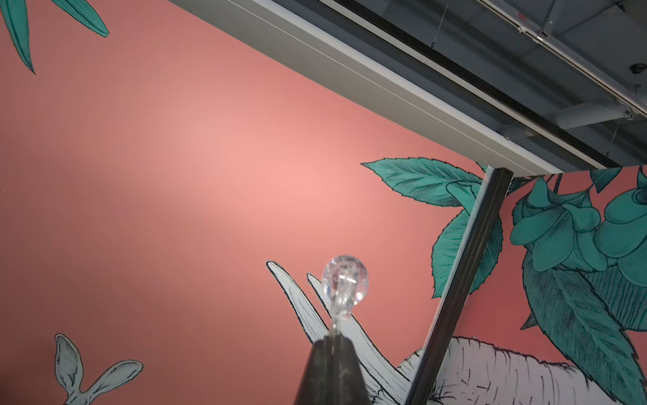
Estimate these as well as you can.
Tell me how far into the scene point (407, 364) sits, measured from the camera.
63.3 centimeters
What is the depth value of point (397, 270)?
62.8 centimeters
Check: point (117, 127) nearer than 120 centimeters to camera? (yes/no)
yes
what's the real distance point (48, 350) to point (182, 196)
36.4 centimeters
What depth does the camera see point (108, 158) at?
52.5 centimeters
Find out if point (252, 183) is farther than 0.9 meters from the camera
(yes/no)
no
